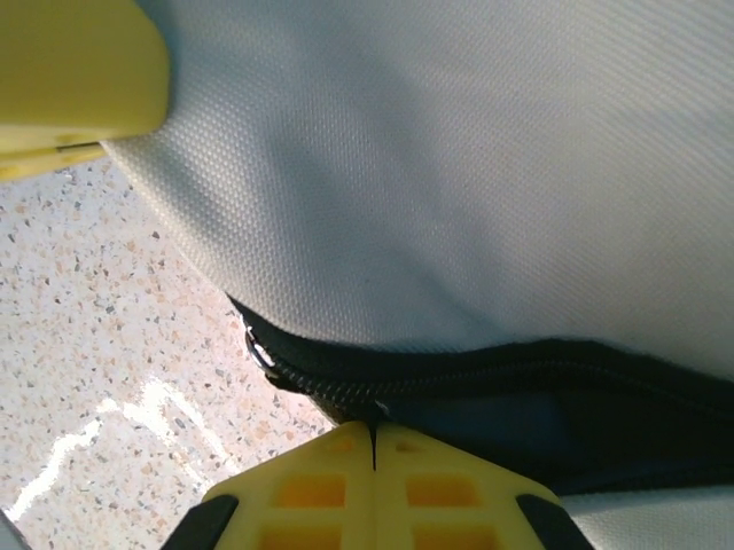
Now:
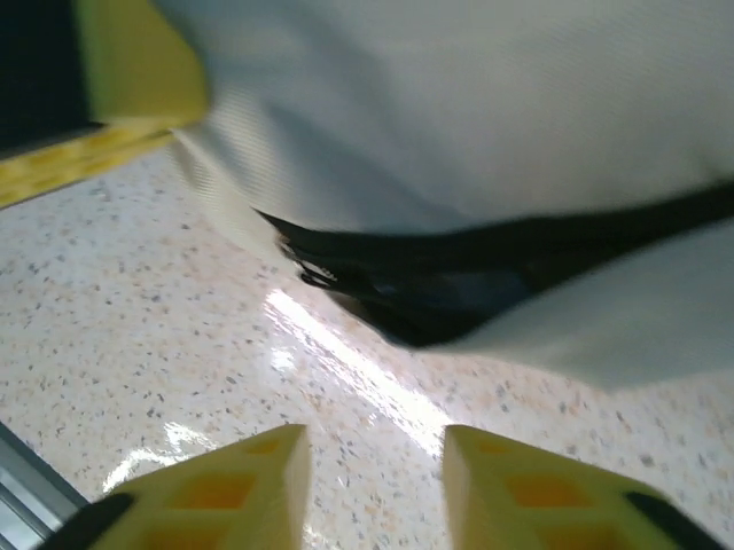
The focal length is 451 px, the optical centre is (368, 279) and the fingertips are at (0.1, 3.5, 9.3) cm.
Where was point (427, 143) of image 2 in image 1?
[472, 225]
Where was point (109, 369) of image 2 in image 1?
[47, 375]
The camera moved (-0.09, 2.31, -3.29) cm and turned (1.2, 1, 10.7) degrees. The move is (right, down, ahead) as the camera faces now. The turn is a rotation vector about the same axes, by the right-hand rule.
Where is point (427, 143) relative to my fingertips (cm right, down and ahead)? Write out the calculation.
Same point in image 1: (472, 225)
Lens distortion: small
Without the rotation = (472, 225) rotated by (-1.2, -1, -10.7) degrees = (453, 217)
Disparity in y = 217 − 143 = 74 px
Pixels from centre = 217 − 279 = -62 px
Depth = (focal length × move down − pixels from centre × move ahead) / disparity = (451 × 2.31 − (-62) × (-3.29)) / 74 = (1041.81 − 203.98) / 74 = 837.83 / 74 = 11.3 cm
Right of the camera = (x − centre x) × depth / focal length = (427 − 368) × 11.3 / 451 = 1.5 cm
Down from the camera = (y − centre y) × depth / focal length = (143 − 279) × 11.3 / 451 = -3.4 cm
Offset = (right, down, depth) − fingertips = (1.5, -3.4, 11.3) − (0.1, 3.5, 9.3) = (1.4, -6.9, 2.0) cm
Between the fingers? no
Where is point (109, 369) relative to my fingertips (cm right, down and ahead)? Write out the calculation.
Same point in image 1: (47, 375)
Lens distortion: small
Without the rotation = (47, 375) rotated by (-1.2, -1, -10.7) degrees = (58, 446)
Disparity in y = 446 − 369 = 77 px
Pixels from centre = 446 − 279 = 167 px
Depth = (focal length × move down − pixels from centre × move ahead) / disparity = (451 × 2.31 − 167 × (-3.29)) / 77 = (1041.81 − (-549.43)) / 77 = 1591.24 / 77 = 20.7 cm
Right of the camera ≈ -12.1 cm
Down from the camera ≈ 4.2 cm
Offset = (right, down, depth) − fingertips = (-12.1, 4.2, 20.7) − (0.1, 3.5, 9.3) = (-12.2, 0.7, 11.4) cm
Between the fingers? no
